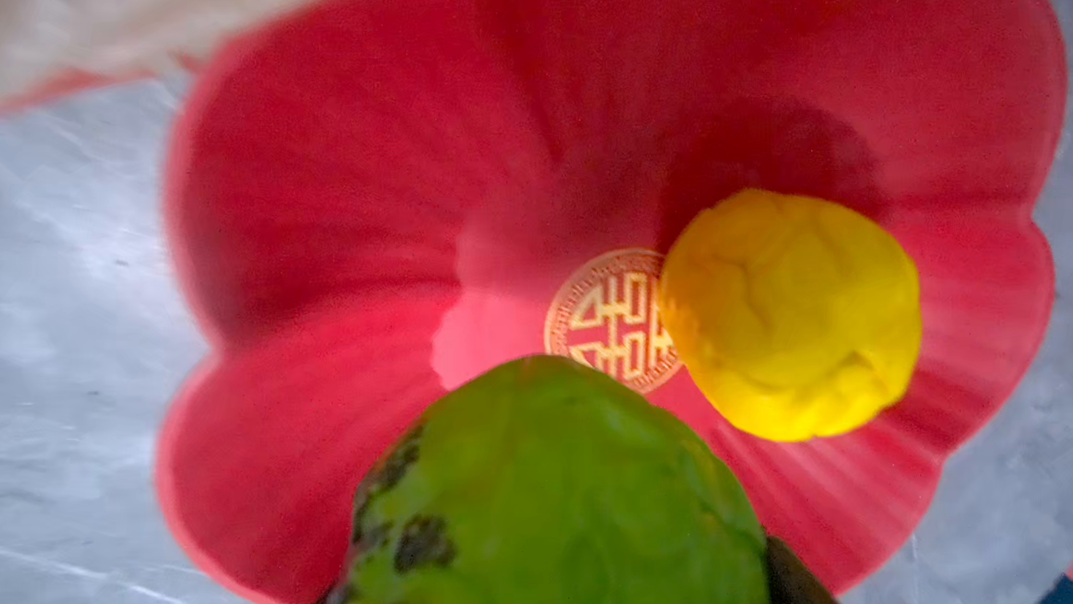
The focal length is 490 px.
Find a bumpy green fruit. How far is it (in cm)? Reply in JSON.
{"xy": [549, 556], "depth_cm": 5.7}
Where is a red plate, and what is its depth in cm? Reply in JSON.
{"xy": [366, 161], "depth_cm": 12.1}
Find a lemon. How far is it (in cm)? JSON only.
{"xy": [793, 313], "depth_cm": 11.9}
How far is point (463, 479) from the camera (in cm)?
6.1
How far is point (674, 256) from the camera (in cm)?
15.4
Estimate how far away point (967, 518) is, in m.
0.296
